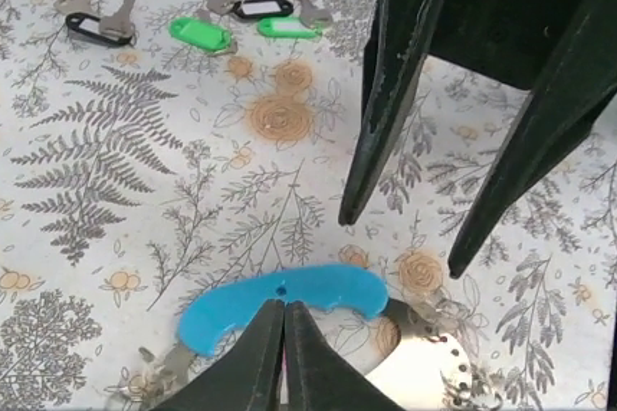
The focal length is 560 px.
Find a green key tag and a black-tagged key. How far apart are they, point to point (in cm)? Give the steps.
Green key tag: pixel (210, 38), depth ~ 40.8 cm
Black-tagged key: pixel (255, 9), depth ~ 42.7 cm
Gap in the image plane ~ 4.3 cm
Depth gap = 42.7 - 40.8 = 1.9 cm
Total distance = sqrt(gap in the image plane**2 + depth gap**2) = sqrt(4.3**2 + 1.9**2) = 4.7 cm
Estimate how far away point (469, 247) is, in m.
0.15
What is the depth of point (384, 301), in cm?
31.1
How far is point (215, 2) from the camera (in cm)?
43.2
